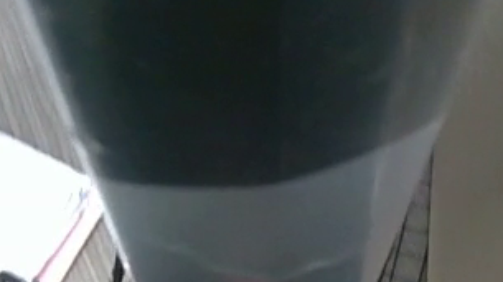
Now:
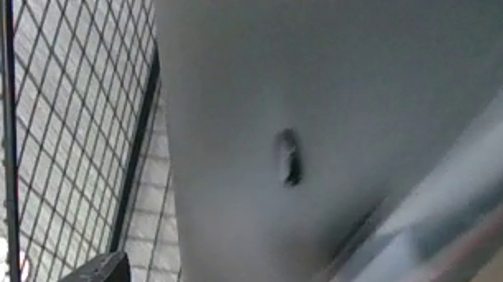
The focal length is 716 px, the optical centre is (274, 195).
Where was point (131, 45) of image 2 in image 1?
hidden
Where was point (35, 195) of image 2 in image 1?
hidden
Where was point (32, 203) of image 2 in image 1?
hidden
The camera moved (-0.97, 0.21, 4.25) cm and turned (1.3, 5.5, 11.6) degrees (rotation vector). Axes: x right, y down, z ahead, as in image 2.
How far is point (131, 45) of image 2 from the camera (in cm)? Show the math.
Same point in image 1: hidden, so can't triangulate
Depth ≈ 37.3 cm
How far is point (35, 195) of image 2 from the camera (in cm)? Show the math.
Same point in image 1: hidden, so can't triangulate
Depth ≈ 34.4 cm
